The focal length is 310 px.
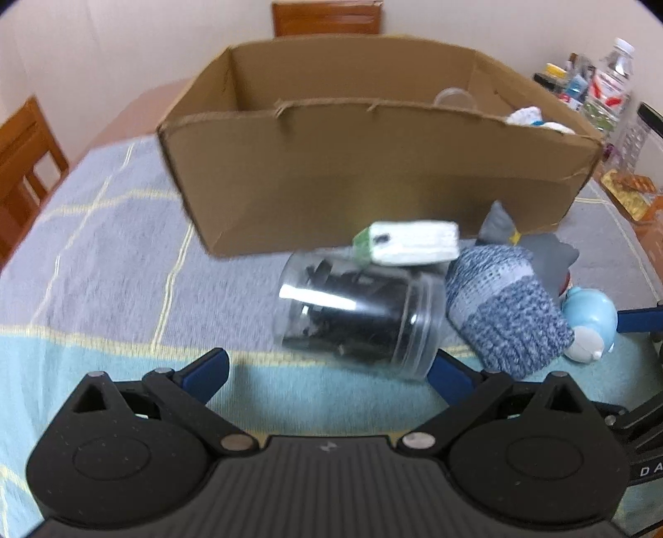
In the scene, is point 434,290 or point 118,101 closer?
point 434,290

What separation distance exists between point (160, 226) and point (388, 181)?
0.188m

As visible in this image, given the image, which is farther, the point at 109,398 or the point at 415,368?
the point at 415,368

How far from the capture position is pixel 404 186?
0.544ft

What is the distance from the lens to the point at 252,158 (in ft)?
0.471

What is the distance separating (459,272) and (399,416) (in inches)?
3.22

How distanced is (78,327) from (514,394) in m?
0.261

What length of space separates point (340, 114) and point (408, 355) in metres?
0.112

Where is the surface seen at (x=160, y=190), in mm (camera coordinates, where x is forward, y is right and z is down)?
(260, -163, -85)

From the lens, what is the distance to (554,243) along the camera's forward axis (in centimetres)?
16.5

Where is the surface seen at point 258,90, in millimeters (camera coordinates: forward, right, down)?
(295, -79, -211)

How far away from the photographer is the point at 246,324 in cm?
18.0

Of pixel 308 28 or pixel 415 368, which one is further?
pixel 308 28

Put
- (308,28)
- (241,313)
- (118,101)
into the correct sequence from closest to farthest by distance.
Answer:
(241,313) → (308,28) → (118,101)

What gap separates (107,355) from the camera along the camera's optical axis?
0.534 feet

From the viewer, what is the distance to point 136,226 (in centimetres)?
23.1

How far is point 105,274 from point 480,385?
0.257m

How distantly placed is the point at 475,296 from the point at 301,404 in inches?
4.15

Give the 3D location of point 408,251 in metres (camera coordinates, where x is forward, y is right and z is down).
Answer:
(0.143, 0.038, -0.013)

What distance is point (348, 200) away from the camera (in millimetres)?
173

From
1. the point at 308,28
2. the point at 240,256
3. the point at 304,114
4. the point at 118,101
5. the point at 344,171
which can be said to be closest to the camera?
the point at 304,114

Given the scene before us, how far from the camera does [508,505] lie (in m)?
0.036

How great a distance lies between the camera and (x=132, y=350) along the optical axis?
0.167 metres
